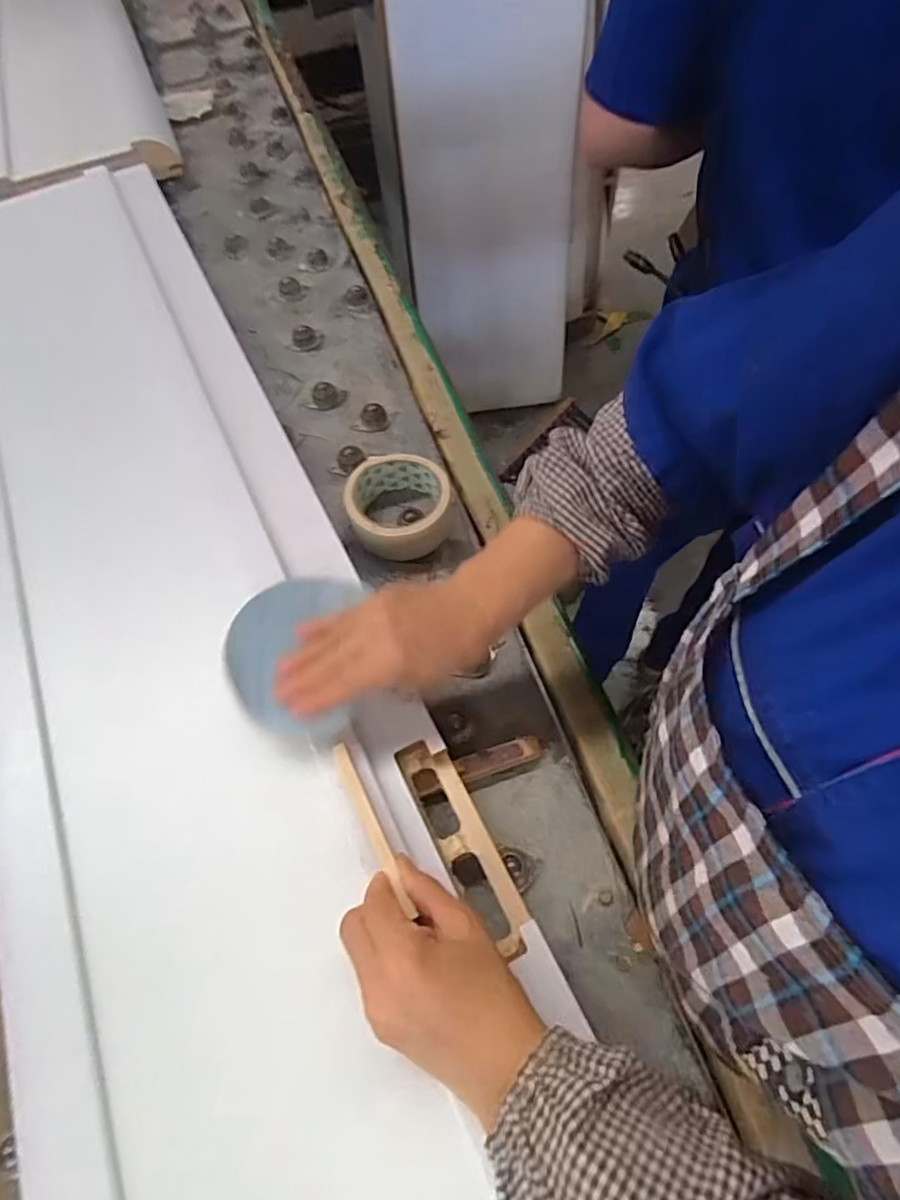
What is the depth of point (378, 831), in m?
0.37
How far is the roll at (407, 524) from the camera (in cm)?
55.2
